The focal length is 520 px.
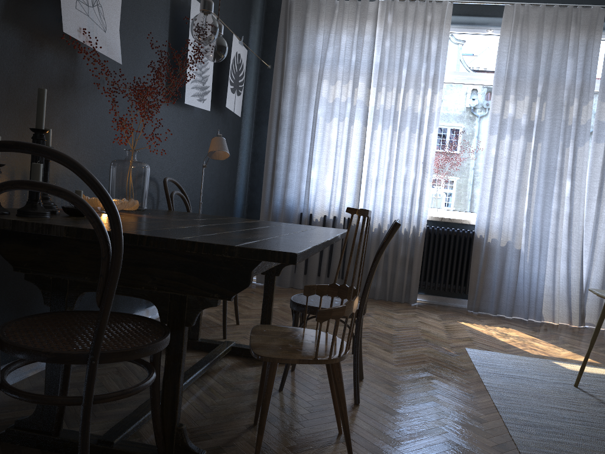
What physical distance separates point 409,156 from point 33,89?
11.2ft

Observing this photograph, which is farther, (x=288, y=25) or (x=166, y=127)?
(x=288, y=25)

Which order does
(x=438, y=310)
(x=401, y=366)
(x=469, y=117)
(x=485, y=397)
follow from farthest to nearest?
1. (x=469, y=117)
2. (x=438, y=310)
3. (x=401, y=366)
4. (x=485, y=397)

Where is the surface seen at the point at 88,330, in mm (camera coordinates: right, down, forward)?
(-589, 261, 1444)

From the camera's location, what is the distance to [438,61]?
4.74 meters

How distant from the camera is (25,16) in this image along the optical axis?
202 centimetres

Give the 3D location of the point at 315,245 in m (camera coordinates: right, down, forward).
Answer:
(0.04, 0.03, 1.60)

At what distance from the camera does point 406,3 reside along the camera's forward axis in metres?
4.76

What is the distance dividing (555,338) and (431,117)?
2.15 metres

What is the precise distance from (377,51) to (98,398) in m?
4.34

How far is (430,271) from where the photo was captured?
5051 millimetres

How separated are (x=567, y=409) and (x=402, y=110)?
3075 millimetres

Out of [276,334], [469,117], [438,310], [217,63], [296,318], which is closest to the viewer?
[276,334]

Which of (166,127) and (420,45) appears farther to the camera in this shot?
(420,45)

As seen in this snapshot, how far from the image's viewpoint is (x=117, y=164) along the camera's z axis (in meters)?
2.38

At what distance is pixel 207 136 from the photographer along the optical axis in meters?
4.05

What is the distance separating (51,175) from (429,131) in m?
3.44

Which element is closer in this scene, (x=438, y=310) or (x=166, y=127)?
(x=166, y=127)

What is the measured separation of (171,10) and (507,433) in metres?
2.95

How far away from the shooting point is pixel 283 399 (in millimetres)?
2247

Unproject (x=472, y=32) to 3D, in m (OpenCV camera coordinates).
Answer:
(1.64, -1.96, 5.06)

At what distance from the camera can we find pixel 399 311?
450 centimetres

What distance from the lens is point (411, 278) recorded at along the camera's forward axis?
4.88 metres
